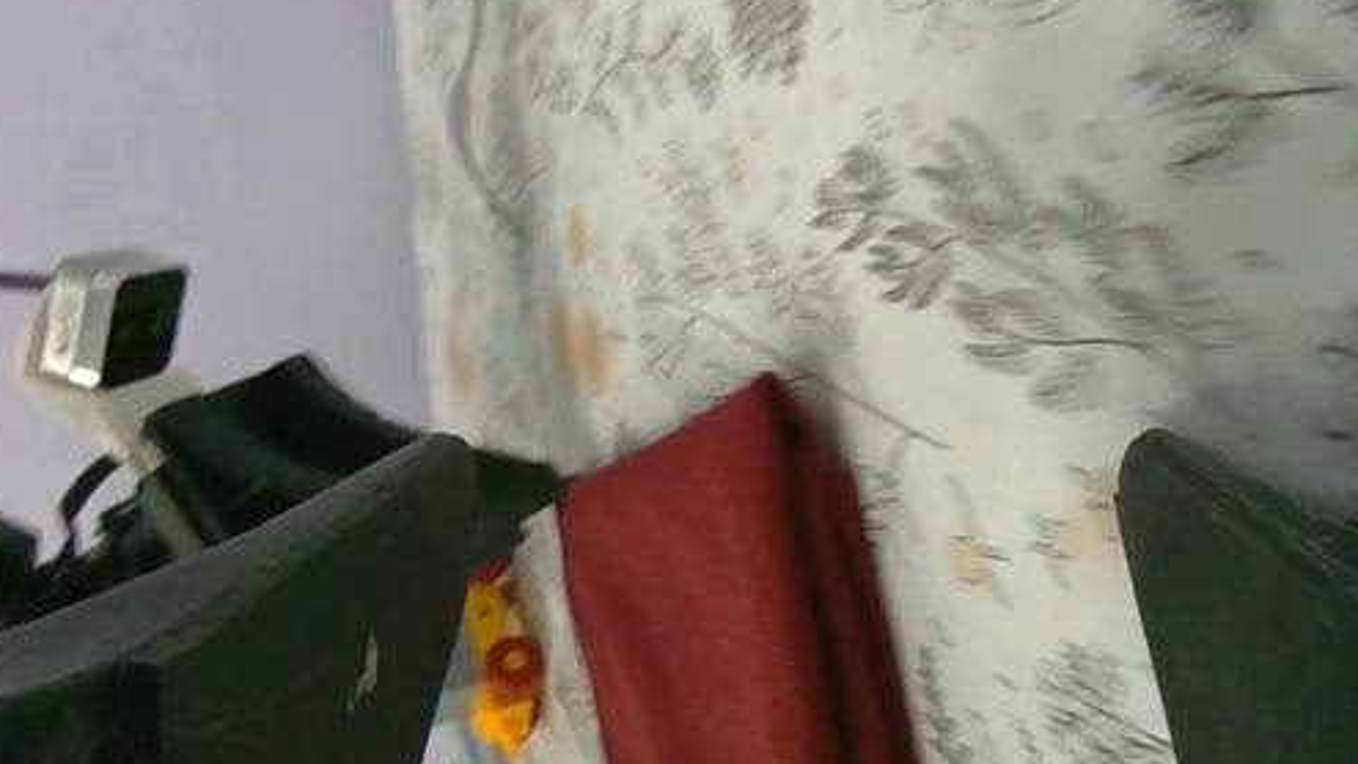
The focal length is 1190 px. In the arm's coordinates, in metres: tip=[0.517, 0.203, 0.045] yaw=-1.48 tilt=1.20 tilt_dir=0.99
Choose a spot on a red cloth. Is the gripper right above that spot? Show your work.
Red cloth: pixel (740, 660)
Spot straight below the gripper: (1063, 401)
Offset right in the picture ≈ -0.084 m
Offset up in the picture ≈ -0.082 m
Picture right, in the arm's axes = (cos(yaw), sin(yaw)) = (cos(-1.48), sin(-1.48)) = (0.091, -0.996)
Picture up, in the arm's axes = (-sin(yaw), cos(yaw)) = (0.996, 0.091)
Move = offset right * picture right + offset up * picture up = -0.084 * (0.091, -0.996) + (-0.082) * (0.996, 0.091) = (-0.089, 0.076) m
New position = tip + move = (0.517, 0.203) + (-0.089, 0.076) = (0.428, 0.279) m
Distance to move = sqrt((-0.089)^2 + 0.076^2) = 0.117 m
Lined up (within 0.02 m)? 0.117 >= 0.02, so no
